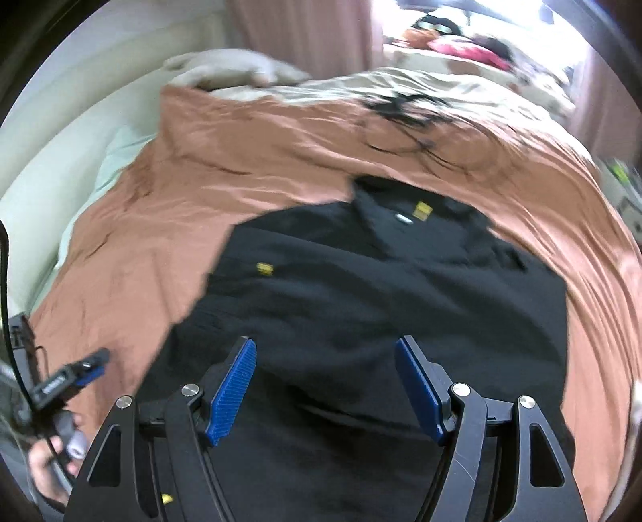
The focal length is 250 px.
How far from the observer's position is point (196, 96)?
0.570 meters

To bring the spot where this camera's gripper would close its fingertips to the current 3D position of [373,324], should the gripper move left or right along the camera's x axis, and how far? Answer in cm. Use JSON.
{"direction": "right", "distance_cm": 5.8}

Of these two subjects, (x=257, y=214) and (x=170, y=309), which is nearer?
(x=170, y=309)

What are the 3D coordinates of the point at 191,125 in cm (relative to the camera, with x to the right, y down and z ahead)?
(-40.9, -46.6, 57.9)

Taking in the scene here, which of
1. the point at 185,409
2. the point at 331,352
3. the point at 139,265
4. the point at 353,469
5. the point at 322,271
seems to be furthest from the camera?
the point at 139,265

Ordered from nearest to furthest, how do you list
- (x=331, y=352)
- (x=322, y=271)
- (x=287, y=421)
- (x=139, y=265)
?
(x=287, y=421)
(x=331, y=352)
(x=322, y=271)
(x=139, y=265)

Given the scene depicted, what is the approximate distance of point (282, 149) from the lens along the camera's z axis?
530 millimetres

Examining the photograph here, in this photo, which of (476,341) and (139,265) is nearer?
(476,341)

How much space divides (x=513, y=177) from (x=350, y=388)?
21.18 inches

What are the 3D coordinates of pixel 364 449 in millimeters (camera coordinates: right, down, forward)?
(42, 177, 203)

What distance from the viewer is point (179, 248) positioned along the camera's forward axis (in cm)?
43.4

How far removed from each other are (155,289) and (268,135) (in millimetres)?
450

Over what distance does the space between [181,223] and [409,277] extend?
47.8cm

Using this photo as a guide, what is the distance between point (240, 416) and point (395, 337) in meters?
0.199

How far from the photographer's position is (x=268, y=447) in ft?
0.692

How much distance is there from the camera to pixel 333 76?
1028mm

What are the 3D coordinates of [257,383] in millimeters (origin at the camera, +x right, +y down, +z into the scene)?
(-75, 122, 254)

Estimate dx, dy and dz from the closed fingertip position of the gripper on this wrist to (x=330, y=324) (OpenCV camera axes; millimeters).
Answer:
(8, 21, 160)

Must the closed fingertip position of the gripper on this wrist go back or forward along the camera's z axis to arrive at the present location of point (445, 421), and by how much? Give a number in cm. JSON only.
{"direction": "back", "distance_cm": 6.8}

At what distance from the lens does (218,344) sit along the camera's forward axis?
0.284 meters

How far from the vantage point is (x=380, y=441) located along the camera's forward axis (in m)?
0.206

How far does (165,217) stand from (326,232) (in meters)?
0.414

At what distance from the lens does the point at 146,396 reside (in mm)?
244

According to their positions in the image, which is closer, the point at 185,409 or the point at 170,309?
the point at 185,409

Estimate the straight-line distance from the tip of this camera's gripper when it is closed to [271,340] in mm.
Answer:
171

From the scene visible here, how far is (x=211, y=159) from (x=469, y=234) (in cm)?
64.5

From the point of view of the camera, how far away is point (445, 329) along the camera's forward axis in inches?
10.24
